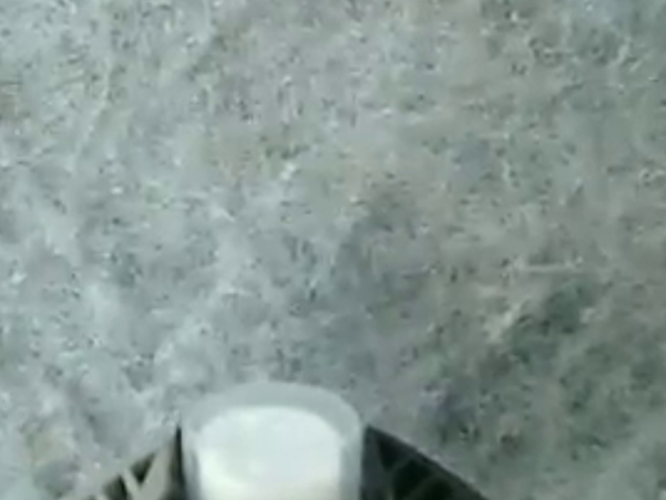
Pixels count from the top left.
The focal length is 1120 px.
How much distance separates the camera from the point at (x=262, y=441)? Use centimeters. 13
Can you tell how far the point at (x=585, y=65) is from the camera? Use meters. 0.19
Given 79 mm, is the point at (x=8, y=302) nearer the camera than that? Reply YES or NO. NO
